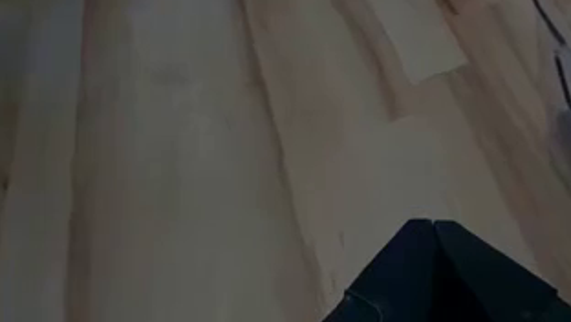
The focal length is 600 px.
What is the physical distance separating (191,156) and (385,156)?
12.9cm

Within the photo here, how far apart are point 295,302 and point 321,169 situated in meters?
0.086

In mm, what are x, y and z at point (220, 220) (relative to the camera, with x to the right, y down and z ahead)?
(-36, 35, 361)

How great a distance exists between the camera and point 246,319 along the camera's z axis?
0.317 m

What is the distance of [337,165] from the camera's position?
36.0 centimetres

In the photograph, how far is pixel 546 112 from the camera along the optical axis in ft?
1.106

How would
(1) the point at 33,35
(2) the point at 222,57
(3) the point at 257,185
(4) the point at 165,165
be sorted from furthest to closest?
(1) the point at 33,35, (2) the point at 222,57, (4) the point at 165,165, (3) the point at 257,185

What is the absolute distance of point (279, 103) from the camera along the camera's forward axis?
408 mm

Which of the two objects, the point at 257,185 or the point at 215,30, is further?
the point at 215,30

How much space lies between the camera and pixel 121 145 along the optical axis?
426 mm

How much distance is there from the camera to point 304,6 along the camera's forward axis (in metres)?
0.467

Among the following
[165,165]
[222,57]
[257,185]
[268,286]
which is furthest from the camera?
[222,57]

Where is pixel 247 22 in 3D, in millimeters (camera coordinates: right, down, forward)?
(-28, -108, 473)

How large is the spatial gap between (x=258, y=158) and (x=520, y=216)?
165mm

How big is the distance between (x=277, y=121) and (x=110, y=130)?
0.403 ft

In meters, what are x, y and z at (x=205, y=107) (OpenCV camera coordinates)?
(-0.053, -0.038, 0.426)

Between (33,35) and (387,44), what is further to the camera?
(33,35)

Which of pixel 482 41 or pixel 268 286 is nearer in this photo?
pixel 268 286

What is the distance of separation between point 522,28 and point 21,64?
39.8 cm

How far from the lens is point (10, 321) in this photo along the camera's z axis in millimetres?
362

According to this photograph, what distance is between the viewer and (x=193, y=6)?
0.508m

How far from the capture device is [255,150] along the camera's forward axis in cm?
38.7

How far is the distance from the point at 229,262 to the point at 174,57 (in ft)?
0.637
